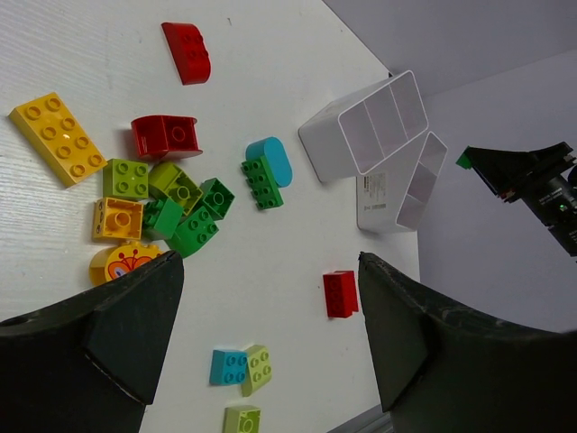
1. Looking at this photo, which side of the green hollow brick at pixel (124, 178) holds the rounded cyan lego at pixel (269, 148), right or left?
right
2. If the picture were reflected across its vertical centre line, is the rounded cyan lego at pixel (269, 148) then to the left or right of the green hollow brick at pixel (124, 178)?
left
